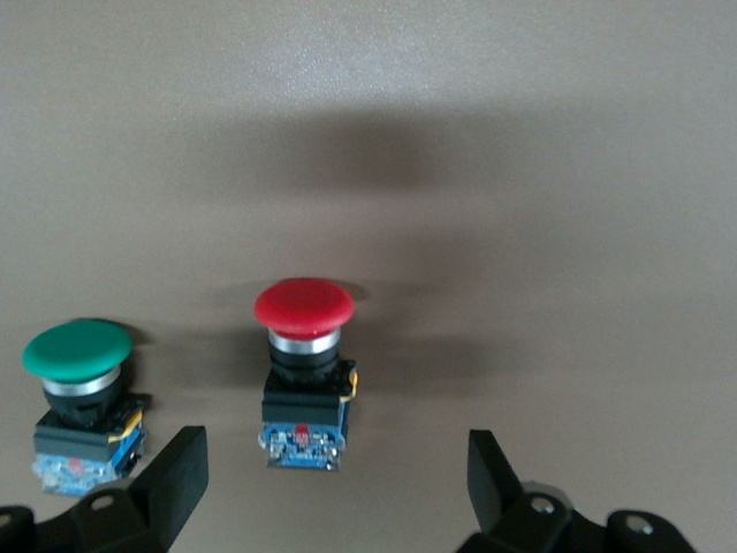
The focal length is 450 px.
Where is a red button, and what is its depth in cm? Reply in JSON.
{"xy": [301, 308], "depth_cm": 17.1}
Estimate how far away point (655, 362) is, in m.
0.198
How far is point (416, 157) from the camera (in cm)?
17.1
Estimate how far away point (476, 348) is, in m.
0.199
